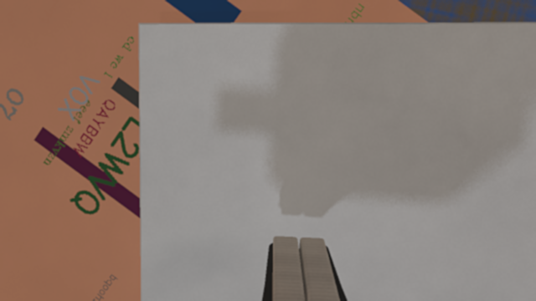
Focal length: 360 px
After a 1 centimeter push forward along its pointing axis, is the end effector still shy of the box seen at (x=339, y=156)?
Answer: Yes
Compute the distance along the gripper's forward axis from the finger tips to point (x=394, y=215). Answer in a sentence.
Answer: Point (x=394, y=215) is 2.5 centimeters ahead.
Is the box found on the right side of the jaws from the camera's view?
Answer: Yes
Point (x=531, y=145) or point (x=450, y=212): which one is nearer the fingertips? Answer in a sentence.
Answer: Point (x=450, y=212) — that one's closer.
Lateral offset, tool tip to point (x=394, y=215)? Answer in a sentence.
Answer: It comes to 3.8 centimeters right.
Teleop check: in the wrist view, should I jog up or down to line up with the box, and how far? Tell me briefly.
Answer: Around 2.1 centimeters up, I think.
